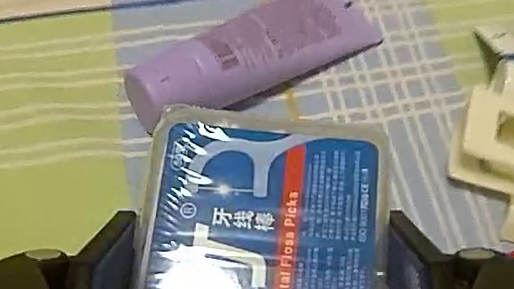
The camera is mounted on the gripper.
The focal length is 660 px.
1. Ignore everything else; how wide is the purple tube @ (303,29)?
1.3 in
